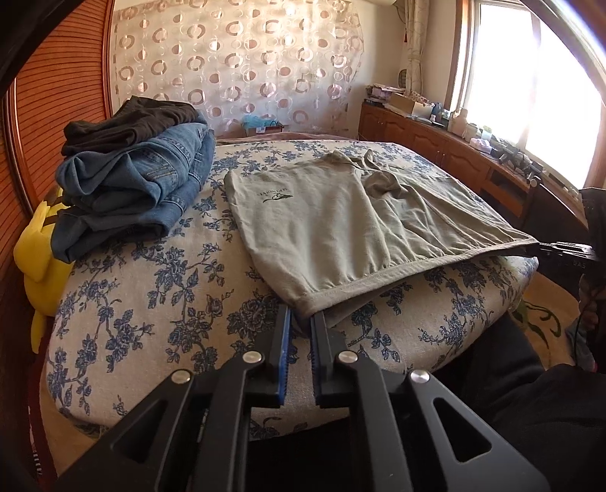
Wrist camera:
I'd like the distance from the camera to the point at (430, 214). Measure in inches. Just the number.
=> 11.2
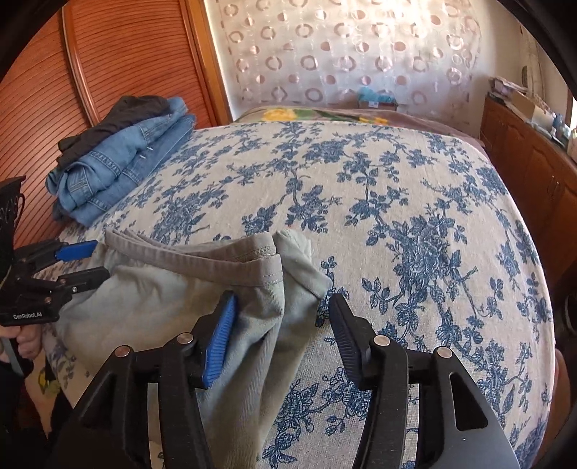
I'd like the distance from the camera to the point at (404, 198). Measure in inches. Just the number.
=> 7.1
